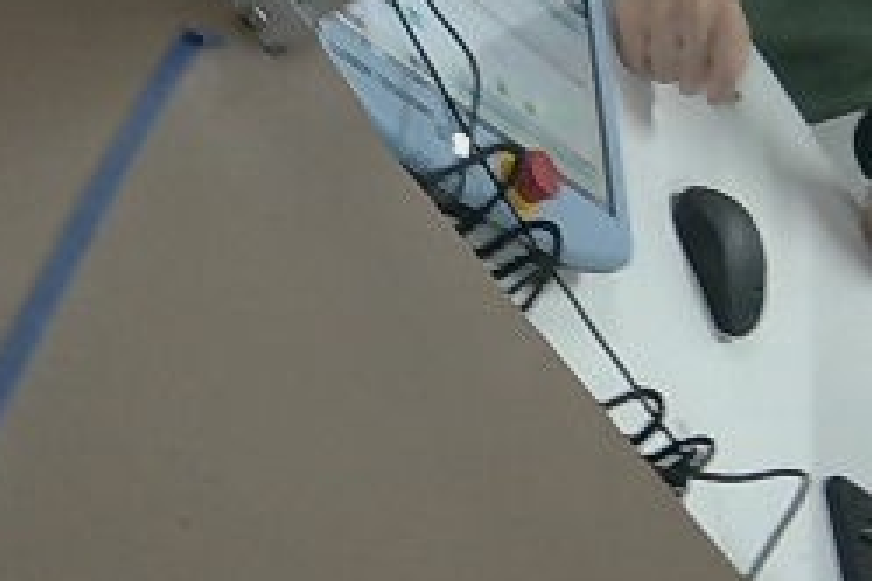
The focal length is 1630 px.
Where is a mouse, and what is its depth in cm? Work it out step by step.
Position in the image: (716, 232)
Endpoints: (697, 186), (756, 321)
Size in the image = √((756 - 697)² + (321 - 186)²) = 147 px
Actual size ≈ 10.1 cm
Distance from the camera = focal length × actual size / size in the image = 1630 × 10.1 / 147 = 112.0 cm
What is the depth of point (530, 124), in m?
0.925
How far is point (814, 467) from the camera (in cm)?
116.5
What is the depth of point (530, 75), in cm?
94.8
